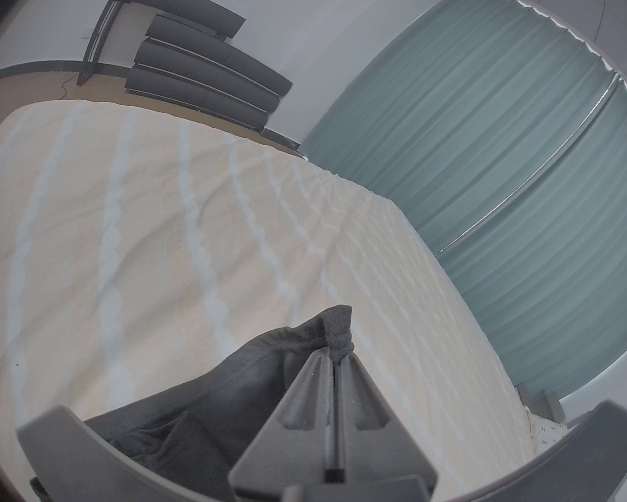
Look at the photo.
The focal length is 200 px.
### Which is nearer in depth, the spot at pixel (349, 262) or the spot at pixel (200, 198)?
the spot at pixel (200, 198)

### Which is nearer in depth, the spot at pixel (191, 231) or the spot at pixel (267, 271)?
the spot at pixel (191, 231)

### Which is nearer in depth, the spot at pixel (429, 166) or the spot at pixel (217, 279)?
the spot at pixel (217, 279)

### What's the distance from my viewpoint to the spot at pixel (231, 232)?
~19.2 cm

